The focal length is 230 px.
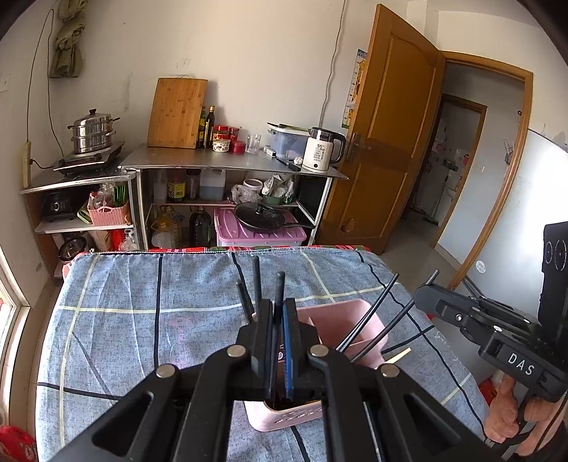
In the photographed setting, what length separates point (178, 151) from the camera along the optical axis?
1118mm

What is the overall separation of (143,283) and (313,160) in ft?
3.358

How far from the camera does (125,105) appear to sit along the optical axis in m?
0.979

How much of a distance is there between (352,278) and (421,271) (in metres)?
1.912

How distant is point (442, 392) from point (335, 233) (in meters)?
1.407

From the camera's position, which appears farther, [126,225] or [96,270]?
[126,225]

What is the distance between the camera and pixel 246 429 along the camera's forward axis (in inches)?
7.85

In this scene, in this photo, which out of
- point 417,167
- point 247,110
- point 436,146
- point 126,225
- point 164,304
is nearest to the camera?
point 164,304

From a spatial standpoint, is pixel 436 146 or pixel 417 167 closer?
pixel 417 167

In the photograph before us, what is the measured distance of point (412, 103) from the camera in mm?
1245

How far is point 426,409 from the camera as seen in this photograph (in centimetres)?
4.4

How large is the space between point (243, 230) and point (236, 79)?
0.943m

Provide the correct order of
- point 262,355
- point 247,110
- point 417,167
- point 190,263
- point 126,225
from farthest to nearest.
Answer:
point 417,167
point 247,110
point 126,225
point 190,263
point 262,355

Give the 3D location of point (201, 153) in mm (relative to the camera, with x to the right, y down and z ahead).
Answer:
(-445, -426, 1146)

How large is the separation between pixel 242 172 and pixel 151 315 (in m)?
1.325

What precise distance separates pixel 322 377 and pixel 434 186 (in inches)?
159.34

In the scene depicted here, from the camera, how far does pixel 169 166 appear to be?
898 millimetres

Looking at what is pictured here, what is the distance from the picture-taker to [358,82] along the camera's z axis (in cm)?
136.5

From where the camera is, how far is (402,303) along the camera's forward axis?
0.463m

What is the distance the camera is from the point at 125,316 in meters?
0.290

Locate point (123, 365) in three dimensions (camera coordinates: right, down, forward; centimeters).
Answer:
(-22.1, 18.3, 21.7)

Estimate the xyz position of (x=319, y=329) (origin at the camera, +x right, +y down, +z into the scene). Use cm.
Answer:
(4.1, 11.2, 24.5)

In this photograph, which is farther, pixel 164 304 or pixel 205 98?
pixel 205 98
